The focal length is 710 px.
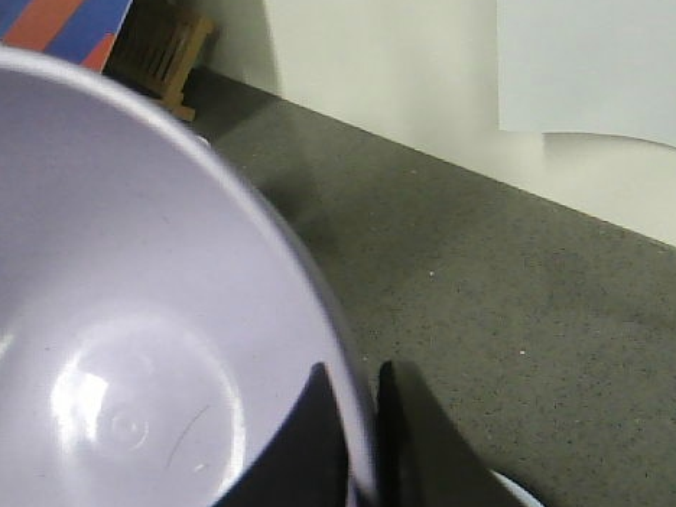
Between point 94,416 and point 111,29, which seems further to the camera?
point 111,29

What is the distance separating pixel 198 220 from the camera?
144mm

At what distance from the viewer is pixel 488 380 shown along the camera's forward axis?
0.585 metres

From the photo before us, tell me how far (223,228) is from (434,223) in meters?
0.613

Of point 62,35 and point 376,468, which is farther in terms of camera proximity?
point 62,35

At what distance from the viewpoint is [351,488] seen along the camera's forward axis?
97 mm

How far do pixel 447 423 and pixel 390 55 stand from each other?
72.8 centimetres

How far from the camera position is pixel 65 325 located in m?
0.166

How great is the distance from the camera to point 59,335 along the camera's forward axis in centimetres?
16.7

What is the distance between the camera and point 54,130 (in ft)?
0.442

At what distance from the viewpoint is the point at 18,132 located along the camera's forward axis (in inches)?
5.34

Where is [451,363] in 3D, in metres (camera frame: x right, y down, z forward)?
(0.095, 0.093, 0.605)

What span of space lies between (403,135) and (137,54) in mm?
449

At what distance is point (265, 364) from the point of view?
15.1 centimetres

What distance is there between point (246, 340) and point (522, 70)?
504 mm

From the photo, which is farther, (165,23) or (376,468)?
(165,23)

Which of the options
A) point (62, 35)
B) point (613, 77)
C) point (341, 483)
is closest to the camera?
point (341, 483)

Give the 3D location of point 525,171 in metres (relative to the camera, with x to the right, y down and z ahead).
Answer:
(0.193, -0.086, 0.735)

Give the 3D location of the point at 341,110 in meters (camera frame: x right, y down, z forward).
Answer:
(0.004, -0.183, 0.909)

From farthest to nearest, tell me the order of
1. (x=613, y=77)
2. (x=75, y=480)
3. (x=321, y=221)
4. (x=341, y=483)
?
(x=321, y=221) > (x=613, y=77) > (x=75, y=480) > (x=341, y=483)

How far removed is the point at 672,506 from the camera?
48.2cm

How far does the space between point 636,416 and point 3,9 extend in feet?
2.978

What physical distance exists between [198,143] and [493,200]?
65.8cm
